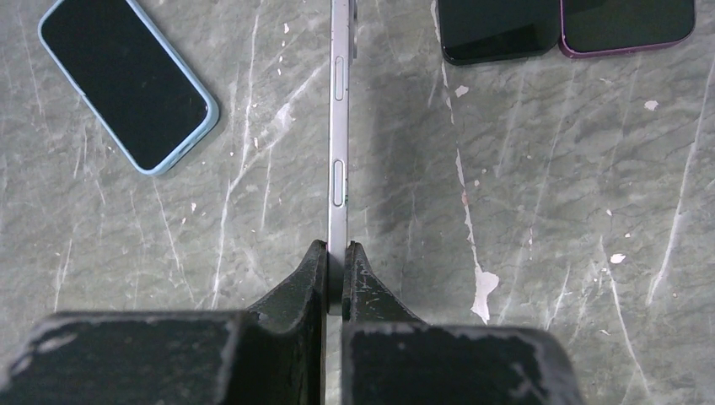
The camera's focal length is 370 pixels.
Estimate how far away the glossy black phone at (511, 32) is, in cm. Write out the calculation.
Actual size ≈ 7.1 cm
Edges: (440, 32), (559, 32)
Apparent size = 559 − 440 = 119 px
Depth = focal length × actual size / apparent size = 370 × 7.1 / 119 = 22.1 cm
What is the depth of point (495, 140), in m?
0.233
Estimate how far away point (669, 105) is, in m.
0.216
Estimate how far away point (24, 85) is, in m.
0.290
